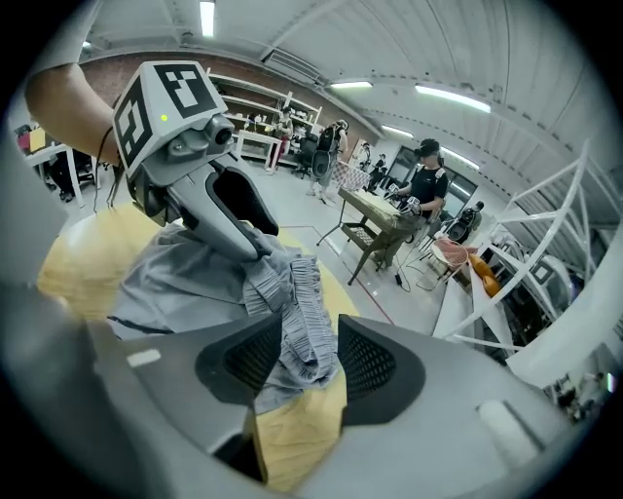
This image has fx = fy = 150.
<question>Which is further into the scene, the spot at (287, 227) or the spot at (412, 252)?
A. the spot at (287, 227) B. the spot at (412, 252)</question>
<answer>B</answer>
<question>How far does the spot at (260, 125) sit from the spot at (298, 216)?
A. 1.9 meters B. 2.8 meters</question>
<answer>B</answer>
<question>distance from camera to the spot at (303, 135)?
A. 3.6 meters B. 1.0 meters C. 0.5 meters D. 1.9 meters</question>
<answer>A</answer>
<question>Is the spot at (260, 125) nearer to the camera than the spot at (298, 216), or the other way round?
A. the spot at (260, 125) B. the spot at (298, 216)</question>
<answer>B</answer>
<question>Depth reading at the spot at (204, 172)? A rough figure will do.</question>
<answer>0.1 meters.</answer>
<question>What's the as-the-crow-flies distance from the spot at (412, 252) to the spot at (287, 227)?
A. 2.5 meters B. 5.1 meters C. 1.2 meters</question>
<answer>A</answer>
